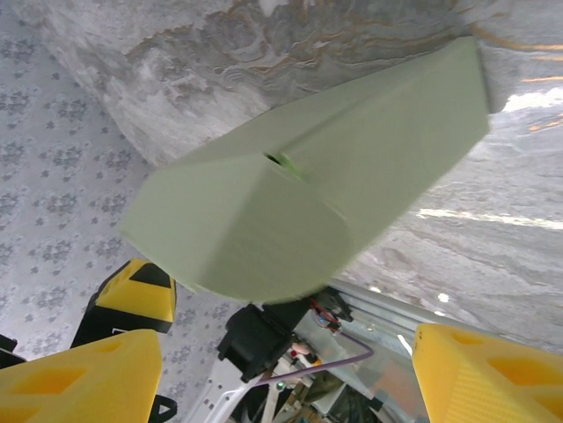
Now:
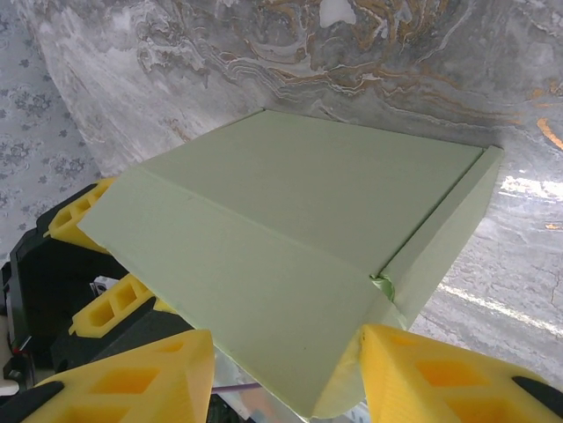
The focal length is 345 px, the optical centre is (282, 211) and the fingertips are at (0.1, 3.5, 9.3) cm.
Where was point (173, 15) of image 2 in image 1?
[172, 52]
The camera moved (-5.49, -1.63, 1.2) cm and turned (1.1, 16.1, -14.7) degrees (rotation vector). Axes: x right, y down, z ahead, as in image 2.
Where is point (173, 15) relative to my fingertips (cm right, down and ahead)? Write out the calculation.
Match in image 1: (172, 52)
Lens distortion: small
Corrected for the turn = (172, 52) rotated by (-1.1, -16.1, 14.7) degrees = (106, 3)
Disparity in x = 106 - 173 = -67 px
Pixels from centre = 106 - 282 = -176 px
Depth = (focal length × move right - pixels from centre × move ahead) / disparity = (345 × (-5.49) - (-176) × 1.2) / (-67) = (-1894.05 - (-211.2)) / (-67) = -1682.85 / (-67) = 25.1 cm
Right of the camera ≈ -8.0 cm
Down from the camera ≈ -14.5 cm
Offset = (right, down, depth) - fingertips = (-8.0, -14.5, 25.1) - (0.1, 3.5, 9.3) = (-8.1, -18.0, 15.8) cm
Between the fingers? no
